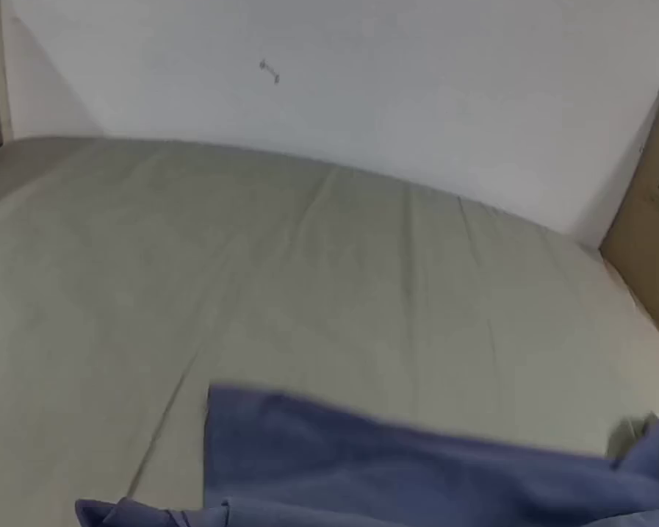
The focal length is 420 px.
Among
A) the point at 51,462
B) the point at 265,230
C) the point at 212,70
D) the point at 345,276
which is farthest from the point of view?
the point at 212,70

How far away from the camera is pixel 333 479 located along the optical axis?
0.807ft

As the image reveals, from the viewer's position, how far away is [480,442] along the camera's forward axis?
312mm

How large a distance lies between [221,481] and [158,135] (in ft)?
2.648

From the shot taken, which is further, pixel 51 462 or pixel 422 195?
pixel 422 195

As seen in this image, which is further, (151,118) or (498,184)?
(498,184)

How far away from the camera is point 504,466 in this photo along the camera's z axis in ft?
0.933

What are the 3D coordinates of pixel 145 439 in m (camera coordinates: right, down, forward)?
(-0.118, 0.114, 0.237)

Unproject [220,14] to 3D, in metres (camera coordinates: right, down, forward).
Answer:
(-0.175, -0.507, 0.740)

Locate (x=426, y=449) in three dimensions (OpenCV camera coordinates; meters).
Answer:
(0.076, 0.129, 0.283)

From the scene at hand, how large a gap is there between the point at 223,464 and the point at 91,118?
2.809 feet

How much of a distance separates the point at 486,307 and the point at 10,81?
40.51 inches

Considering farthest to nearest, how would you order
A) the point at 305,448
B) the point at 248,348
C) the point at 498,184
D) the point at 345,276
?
the point at 498,184, the point at 345,276, the point at 248,348, the point at 305,448

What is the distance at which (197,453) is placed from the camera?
0.790 feet

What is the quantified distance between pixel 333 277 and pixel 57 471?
0.345 meters

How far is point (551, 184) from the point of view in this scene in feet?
3.171

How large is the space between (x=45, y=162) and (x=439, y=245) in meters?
0.684

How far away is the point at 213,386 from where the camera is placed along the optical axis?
0.292m

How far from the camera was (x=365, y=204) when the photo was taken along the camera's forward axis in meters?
0.708

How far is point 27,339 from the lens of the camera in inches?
10.94

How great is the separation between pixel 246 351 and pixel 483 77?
0.805 metres

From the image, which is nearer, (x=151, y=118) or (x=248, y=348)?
(x=248, y=348)

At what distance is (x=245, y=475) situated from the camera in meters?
0.235
